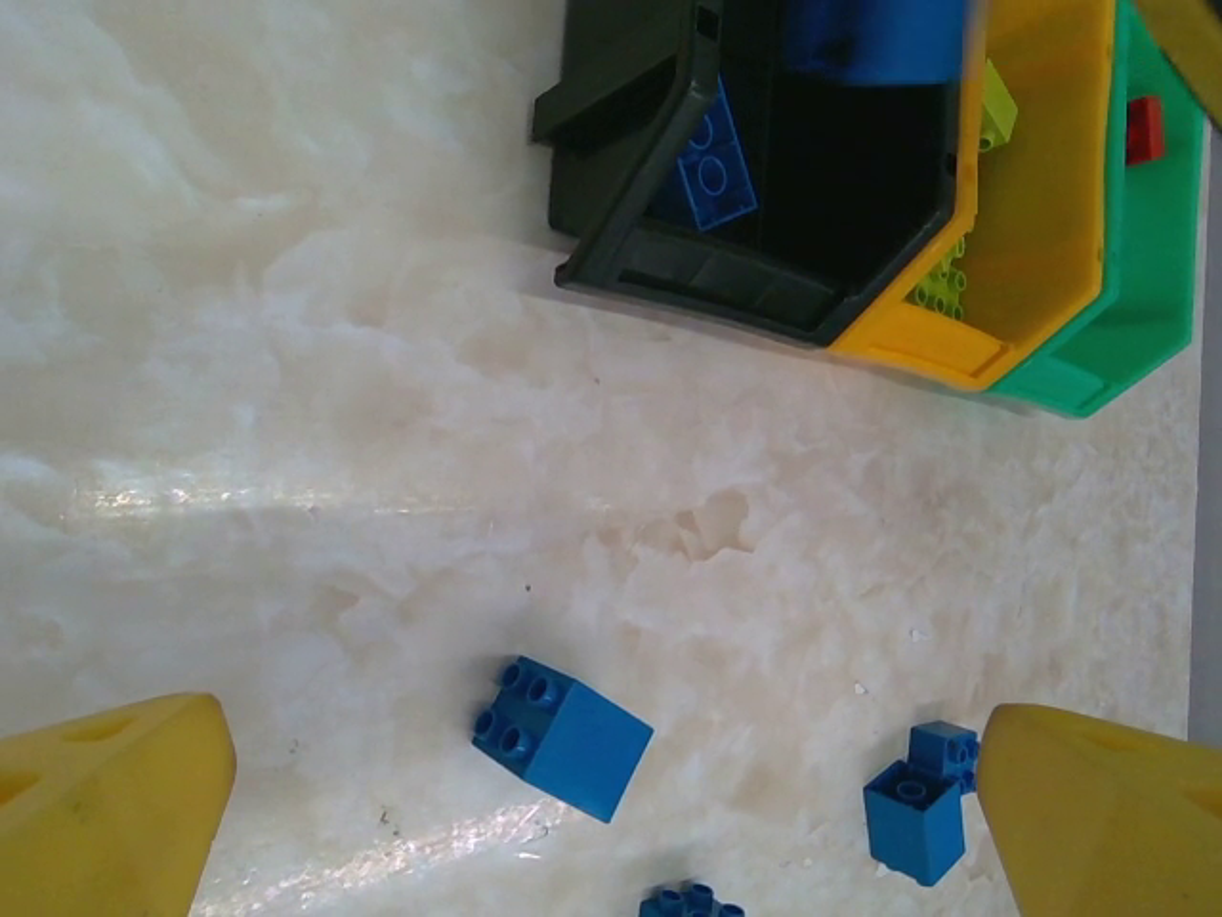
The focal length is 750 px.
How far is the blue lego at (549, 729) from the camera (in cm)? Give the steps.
True span ≈ 4.9 cm
Edges: (494, 701), (633, 773)
Span in the image = √((633 − 494)² + (773 − 701)²) = 157 px
Depth = focal length × true span / span in the image = 750 × 4.9 / 157 = 23.4 cm
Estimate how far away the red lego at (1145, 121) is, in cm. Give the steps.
True span ≈ 3.2 cm
Edges: (1145, 96), (1145, 161)
Span in the image = 161 − 96 = 65 px
Depth = focal length × true span / span in the image = 750 × 3.2 / 65 = 36.9 cm
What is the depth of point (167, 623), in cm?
18.5
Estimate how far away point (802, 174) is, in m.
0.289
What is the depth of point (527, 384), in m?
0.245
